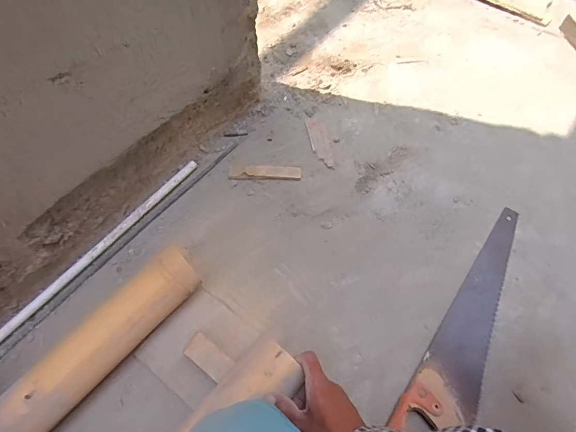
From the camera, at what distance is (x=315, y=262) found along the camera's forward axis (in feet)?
2.34

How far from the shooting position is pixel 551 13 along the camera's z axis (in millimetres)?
941

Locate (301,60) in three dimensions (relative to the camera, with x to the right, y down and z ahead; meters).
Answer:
(0.032, -0.365, 0.929)

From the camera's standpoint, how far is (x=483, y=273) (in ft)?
2.26

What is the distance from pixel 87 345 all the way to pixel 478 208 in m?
0.70

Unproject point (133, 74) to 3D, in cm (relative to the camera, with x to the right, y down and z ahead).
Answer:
(-21.4, -19.6, 54.9)

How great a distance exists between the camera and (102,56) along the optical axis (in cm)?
49.8

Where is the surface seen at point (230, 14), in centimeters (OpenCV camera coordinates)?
(-9.1, -32.2, 63.3)

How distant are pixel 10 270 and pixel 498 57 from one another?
1.06 metres

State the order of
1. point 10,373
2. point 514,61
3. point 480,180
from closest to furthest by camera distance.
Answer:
point 10,373
point 480,180
point 514,61

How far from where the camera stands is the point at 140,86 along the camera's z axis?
1.873ft

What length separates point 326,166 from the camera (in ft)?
2.62

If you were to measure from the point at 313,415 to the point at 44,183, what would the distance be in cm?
47.4

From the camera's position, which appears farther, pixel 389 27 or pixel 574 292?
pixel 389 27

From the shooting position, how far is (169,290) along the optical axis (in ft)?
1.99

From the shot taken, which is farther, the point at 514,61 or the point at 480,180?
the point at 514,61

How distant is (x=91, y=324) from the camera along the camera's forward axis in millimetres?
570

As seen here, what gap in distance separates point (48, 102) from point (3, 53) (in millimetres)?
75

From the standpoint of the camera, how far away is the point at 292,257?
0.72 m

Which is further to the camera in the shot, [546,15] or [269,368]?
[546,15]

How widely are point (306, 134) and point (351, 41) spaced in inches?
11.87

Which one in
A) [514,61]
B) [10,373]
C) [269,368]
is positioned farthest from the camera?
[514,61]

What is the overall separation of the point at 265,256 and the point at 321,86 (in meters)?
0.42
